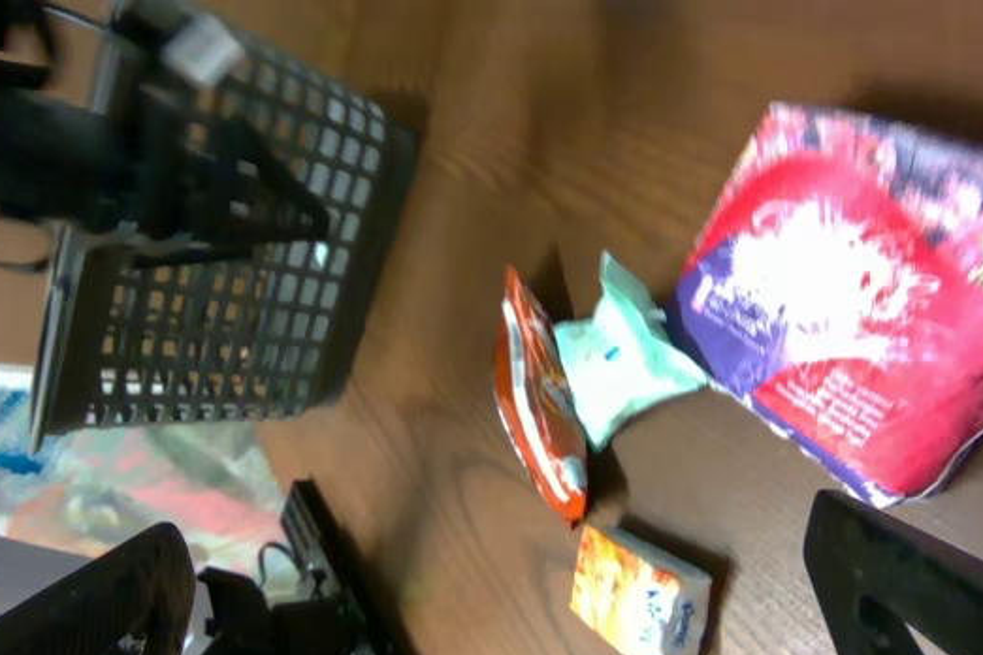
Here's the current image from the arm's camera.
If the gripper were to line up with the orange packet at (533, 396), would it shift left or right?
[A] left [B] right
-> [B]
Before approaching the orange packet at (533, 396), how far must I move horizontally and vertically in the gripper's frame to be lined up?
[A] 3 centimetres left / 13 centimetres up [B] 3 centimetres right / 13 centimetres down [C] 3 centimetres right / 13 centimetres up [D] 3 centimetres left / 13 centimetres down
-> [B]
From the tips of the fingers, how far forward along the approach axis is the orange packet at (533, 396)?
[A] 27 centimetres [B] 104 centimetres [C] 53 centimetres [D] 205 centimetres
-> [A]
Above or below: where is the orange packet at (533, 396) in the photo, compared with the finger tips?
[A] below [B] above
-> [B]
